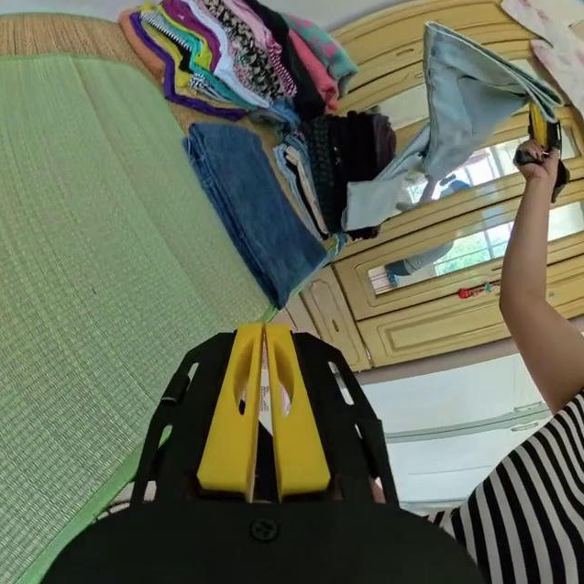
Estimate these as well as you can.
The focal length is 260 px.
Camera-to-spot at pixel x=226, y=283 range (cm)? Reply in plain English.
Maybe 67 centimeters.
Which of the two, the spot at pixel x=220, y=206 or the spot at pixel x=461, y=275, is further from the camera? Reply in plain English.
The spot at pixel x=461, y=275 sits farther back.
what is distance of the spot at pixel x=402, y=327 to the camera
Use cm. Reply in plain English.
Somewhere near 211 centimeters.
Can you tell if the spot at pixel x=226, y=164 is more than 40 centimeters away from the camera? True or false?
true
The spot at pixel x=220, y=206 from the spot at pixel x=461, y=275, distance (cm)? Reply in plain English.
About 187 centimeters apart.
